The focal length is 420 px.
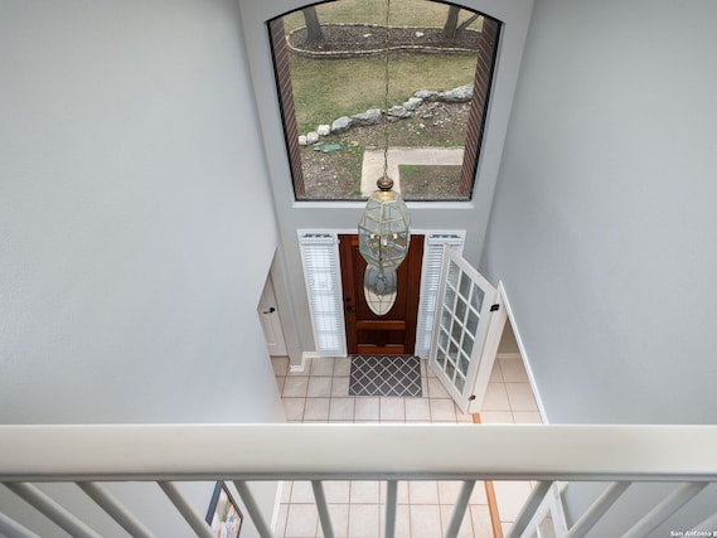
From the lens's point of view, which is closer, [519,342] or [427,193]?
[519,342]

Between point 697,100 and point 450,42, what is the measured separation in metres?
1.90

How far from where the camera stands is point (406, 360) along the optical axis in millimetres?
4467

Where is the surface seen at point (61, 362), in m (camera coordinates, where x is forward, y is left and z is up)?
(1.16, 0.78, -0.25)

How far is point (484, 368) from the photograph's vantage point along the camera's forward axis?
3454 millimetres

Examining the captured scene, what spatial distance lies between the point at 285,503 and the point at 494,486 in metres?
1.65

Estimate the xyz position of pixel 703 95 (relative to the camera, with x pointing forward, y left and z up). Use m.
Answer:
(1.14, -0.96, 0.48)

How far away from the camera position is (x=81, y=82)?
125 cm

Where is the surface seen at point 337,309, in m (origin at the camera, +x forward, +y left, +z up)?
(4.11, 0.20, -0.39)

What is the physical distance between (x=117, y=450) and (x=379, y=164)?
290 centimetres

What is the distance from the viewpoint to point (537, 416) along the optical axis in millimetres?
3853

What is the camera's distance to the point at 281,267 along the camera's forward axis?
3669 mm

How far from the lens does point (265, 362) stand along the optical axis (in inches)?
120

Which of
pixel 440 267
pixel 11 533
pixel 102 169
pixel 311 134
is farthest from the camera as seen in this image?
pixel 440 267

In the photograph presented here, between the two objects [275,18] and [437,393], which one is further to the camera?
[437,393]

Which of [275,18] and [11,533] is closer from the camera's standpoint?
[11,533]

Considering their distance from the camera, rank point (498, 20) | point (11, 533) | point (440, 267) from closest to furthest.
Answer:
point (11, 533)
point (498, 20)
point (440, 267)

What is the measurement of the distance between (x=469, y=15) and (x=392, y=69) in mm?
561

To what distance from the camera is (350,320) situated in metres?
4.21

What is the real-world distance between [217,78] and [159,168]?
829 mm

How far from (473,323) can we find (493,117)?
155 cm

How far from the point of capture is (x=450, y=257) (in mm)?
3510

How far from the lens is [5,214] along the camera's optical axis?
1015 millimetres
